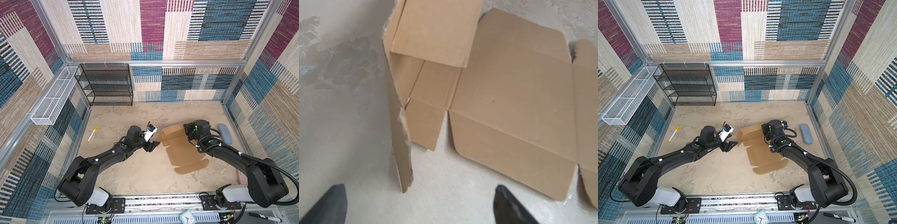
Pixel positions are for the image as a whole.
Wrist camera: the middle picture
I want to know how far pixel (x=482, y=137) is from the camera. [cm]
25.7cm.
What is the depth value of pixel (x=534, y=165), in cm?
25.8cm.
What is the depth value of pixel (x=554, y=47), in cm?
34.6cm.
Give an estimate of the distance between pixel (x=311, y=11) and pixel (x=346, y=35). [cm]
7.3cm.
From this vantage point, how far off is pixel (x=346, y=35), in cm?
27.0cm.
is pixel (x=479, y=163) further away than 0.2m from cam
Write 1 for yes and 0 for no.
1
